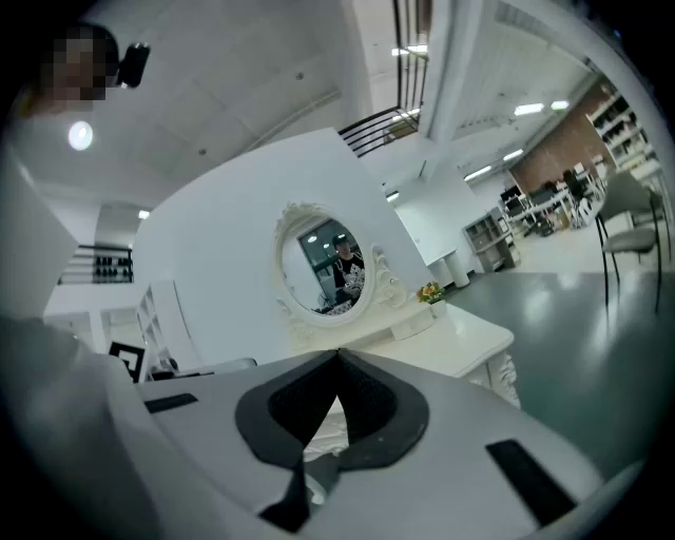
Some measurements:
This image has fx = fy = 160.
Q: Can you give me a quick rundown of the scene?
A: It's a fisheye view from a gripper with dark jaws, pointing at a white vanity with an ornate mirror and a small bunch of flowers. Behind it is a big bright indoor space with a chair, cluttered desks and shelves. There's a railing on an upper level, and a person shows up in the mirror.
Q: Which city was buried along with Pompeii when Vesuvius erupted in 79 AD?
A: Herculaneum was buried in the same eruption.
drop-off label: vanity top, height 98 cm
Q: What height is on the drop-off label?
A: The label gives a height of 98 cm.
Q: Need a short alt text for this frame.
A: Gripper facing a white vanity table
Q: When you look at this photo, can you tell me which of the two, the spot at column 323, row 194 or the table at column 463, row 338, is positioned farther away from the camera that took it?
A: the spot at column 323, row 194
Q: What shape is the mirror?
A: It's oval, set in an ornate white frame.
